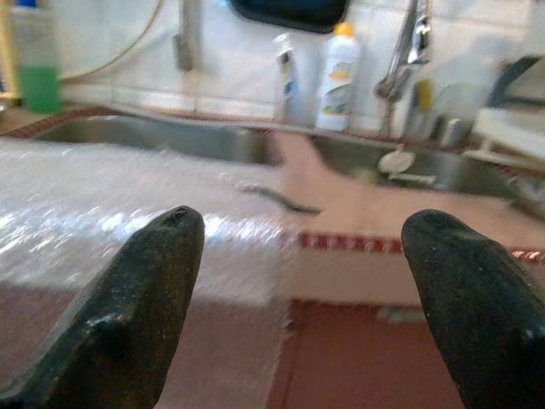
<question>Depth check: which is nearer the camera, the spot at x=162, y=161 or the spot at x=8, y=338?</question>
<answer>The spot at x=8, y=338 is closer.</answer>
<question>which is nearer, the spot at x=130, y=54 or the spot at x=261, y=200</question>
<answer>the spot at x=261, y=200</answer>
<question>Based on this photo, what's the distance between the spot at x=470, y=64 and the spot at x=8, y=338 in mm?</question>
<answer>roughly 1011 mm</answer>
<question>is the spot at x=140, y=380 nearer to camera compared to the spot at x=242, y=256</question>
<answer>Yes</answer>
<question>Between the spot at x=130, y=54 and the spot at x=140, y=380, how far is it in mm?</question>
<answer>Close to 853 mm.</answer>
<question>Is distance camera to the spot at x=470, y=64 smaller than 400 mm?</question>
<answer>No</answer>
